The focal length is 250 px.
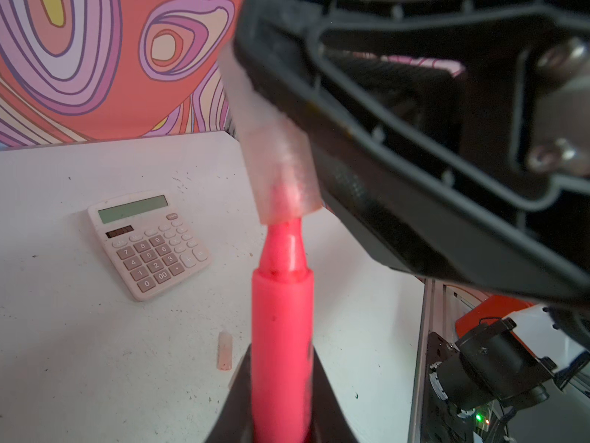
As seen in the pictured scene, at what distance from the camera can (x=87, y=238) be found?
326 mm

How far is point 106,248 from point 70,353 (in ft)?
0.381

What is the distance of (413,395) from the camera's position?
390mm

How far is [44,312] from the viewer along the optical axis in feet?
0.816

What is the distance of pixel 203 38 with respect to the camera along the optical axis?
23.16 inches

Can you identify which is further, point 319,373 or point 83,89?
point 83,89

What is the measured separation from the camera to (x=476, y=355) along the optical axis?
0.347 m

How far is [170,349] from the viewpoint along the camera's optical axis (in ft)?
0.918

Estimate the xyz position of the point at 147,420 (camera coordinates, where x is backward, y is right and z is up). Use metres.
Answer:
(-0.230, -0.142, -0.177)

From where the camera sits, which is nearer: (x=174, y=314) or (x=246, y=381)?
(x=246, y=381)

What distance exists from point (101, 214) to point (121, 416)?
0.742ft

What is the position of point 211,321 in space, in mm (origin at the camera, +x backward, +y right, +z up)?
(-325, -112, -124)

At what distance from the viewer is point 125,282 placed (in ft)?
0.968

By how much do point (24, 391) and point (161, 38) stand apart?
592 millimetres

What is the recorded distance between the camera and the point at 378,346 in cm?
42.6

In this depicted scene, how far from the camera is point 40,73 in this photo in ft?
1.253

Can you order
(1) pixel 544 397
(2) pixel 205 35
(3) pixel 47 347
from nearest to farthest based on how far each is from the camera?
(3) pixel 47 347 → (1) pixel 544 397 → (2) pixel 205 35

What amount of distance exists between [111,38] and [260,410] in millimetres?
622

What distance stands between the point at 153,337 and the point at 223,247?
173 millimetres

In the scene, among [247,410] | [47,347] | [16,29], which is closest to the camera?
[247,410]

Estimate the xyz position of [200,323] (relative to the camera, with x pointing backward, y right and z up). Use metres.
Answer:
(-0.316, -0.124, -0.124)

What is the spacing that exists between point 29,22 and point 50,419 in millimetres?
500
